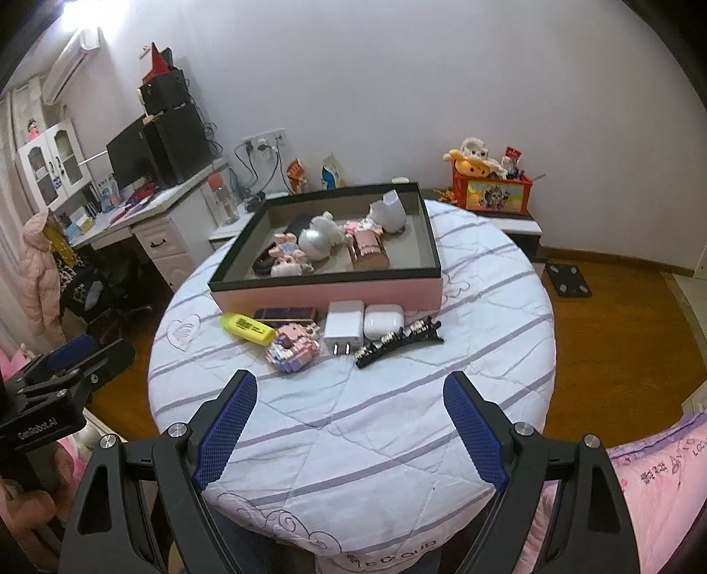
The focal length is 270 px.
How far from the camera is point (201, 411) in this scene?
79mm

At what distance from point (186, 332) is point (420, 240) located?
0.369 metres

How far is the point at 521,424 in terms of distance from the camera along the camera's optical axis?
0.227 ft

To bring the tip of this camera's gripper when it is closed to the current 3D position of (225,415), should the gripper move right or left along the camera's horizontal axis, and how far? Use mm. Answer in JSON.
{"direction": "left", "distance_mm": 44}

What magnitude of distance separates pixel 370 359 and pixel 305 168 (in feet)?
4.117

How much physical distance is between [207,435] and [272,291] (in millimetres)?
251

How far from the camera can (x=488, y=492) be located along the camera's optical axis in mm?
162

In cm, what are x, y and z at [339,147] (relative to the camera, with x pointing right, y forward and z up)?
(-4.6, 115.0, 74.1)

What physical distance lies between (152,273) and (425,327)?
7.879ft

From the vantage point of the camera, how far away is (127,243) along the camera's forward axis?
58.80 inches

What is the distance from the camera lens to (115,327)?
4.692ft

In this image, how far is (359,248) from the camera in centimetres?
32.7

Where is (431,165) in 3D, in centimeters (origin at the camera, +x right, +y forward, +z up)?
(39.1, 113.8, 65.5)

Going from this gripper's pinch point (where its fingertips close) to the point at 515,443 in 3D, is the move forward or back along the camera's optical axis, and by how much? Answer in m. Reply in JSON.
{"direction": "back", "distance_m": 0.066}

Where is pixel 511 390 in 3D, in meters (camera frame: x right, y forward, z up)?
(0.153, 0.214, -0.082)

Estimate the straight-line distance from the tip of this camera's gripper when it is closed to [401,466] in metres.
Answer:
0.120

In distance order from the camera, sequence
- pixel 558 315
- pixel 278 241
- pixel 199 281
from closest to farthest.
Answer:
pixel 278 241 < pixel 199 281 < pixel 558 315

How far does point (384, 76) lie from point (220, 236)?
104.7 centimetres

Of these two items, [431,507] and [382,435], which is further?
[382,435]

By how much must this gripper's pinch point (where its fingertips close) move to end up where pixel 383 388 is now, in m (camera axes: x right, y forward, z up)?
(0.031, 0.115, -0.043)

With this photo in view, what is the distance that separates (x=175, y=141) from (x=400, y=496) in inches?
55.82

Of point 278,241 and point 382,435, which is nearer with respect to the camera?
point 382,435

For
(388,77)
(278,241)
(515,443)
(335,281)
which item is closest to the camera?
(515,443)

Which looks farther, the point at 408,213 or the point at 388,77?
the point at 388,77

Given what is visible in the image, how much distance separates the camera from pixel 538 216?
117.5 cm

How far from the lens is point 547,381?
21.4 centimetres

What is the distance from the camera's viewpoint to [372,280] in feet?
0.932
